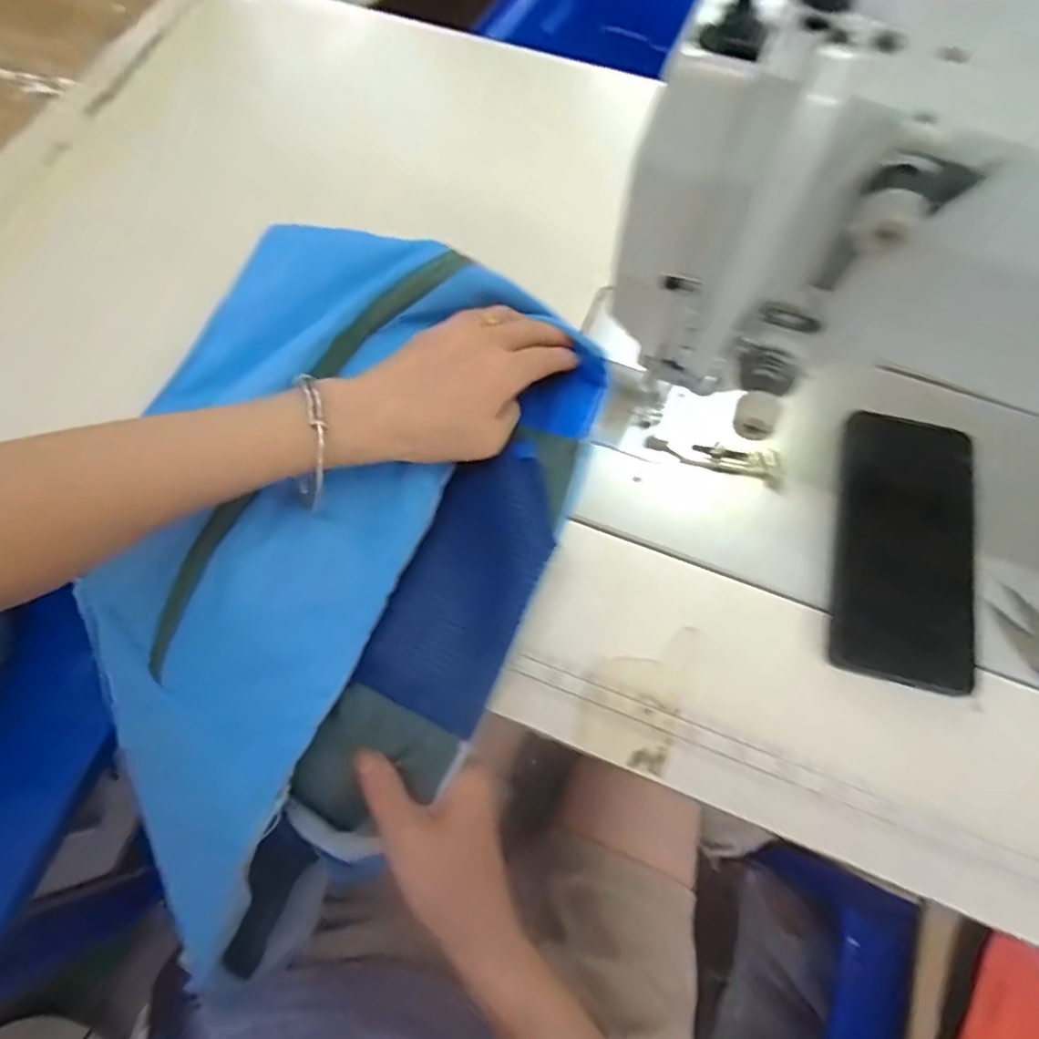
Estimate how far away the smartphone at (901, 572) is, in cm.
33.1
